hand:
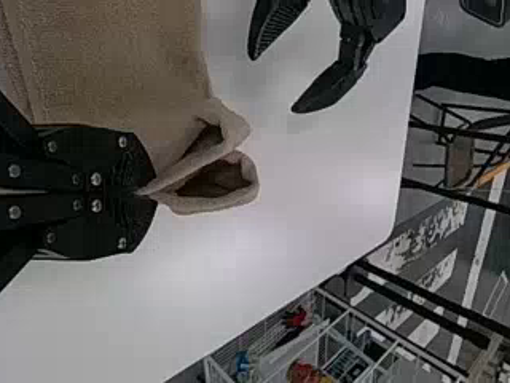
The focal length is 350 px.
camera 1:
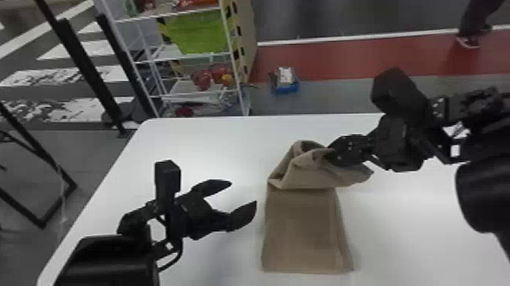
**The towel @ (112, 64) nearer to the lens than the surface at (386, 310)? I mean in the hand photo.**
yes

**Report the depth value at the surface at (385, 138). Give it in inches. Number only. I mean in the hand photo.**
26.3

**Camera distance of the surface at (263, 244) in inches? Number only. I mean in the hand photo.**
20.5

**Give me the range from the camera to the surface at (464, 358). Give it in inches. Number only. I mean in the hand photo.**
229.1

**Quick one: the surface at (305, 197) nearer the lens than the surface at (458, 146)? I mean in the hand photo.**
yes

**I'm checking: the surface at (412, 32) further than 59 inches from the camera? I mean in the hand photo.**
no

